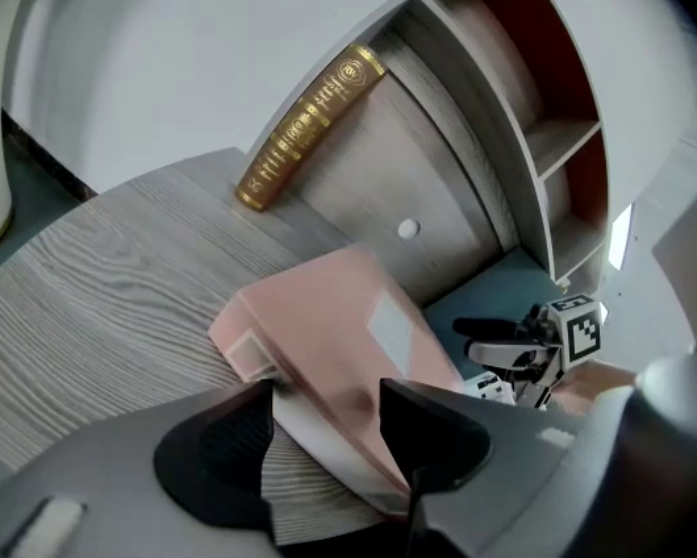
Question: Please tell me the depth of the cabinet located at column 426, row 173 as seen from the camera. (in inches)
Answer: 14.2 in.

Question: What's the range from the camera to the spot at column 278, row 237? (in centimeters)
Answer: 23.7 cm.

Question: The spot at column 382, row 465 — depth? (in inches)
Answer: 3.2 in.

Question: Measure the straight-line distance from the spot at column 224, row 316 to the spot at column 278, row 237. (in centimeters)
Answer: 15.8 cm.

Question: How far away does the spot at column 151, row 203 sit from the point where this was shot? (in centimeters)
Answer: 12.0 cm.

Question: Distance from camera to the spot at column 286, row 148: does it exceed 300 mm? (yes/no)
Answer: No.

